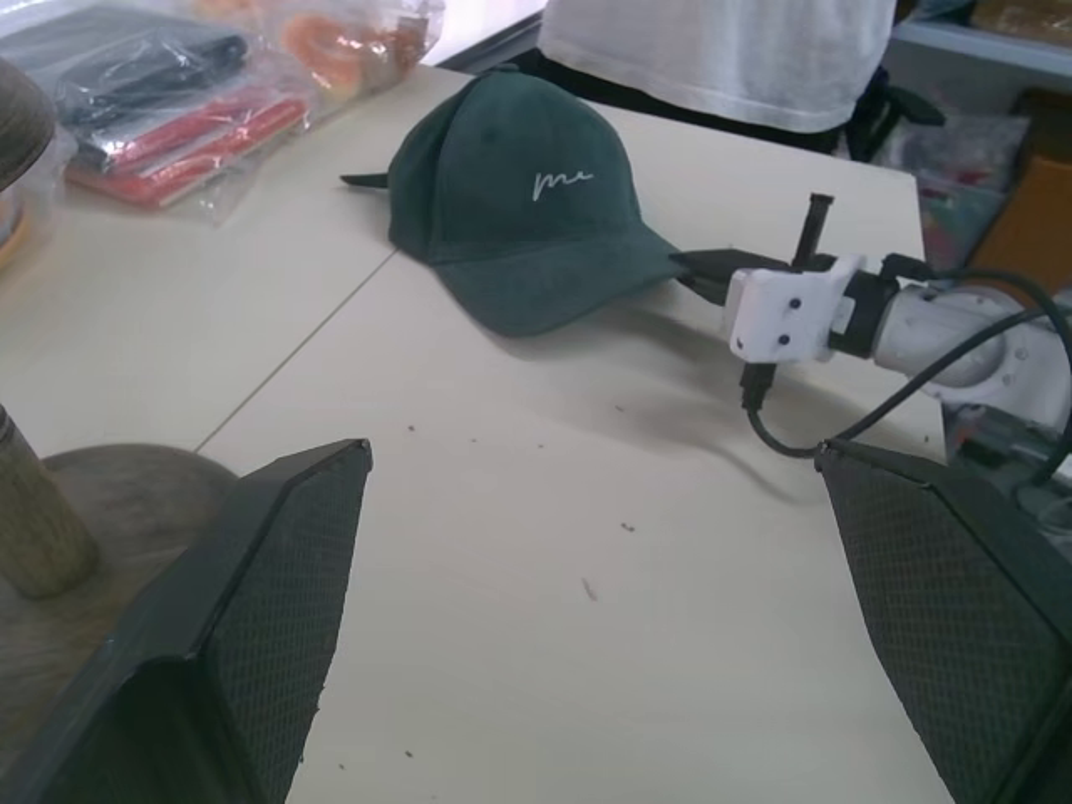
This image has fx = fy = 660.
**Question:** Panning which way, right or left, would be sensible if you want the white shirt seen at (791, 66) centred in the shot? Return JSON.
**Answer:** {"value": "right"}

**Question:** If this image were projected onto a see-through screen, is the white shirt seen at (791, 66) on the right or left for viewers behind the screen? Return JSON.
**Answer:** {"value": "left"}

